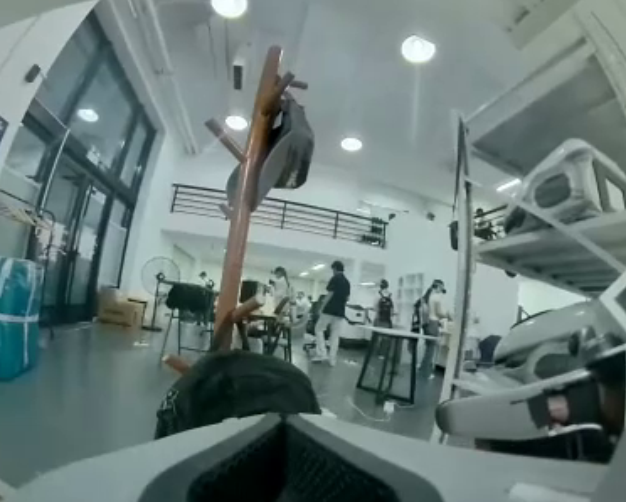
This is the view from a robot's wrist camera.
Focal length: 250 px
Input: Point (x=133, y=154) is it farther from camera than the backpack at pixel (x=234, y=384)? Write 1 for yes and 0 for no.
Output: 1
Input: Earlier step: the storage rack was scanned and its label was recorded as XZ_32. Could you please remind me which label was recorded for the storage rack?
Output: XZ_32
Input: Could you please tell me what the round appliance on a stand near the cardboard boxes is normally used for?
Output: Blowing air to cool people
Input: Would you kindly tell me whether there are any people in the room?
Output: Yes, there are.
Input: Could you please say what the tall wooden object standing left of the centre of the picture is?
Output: A coat rack
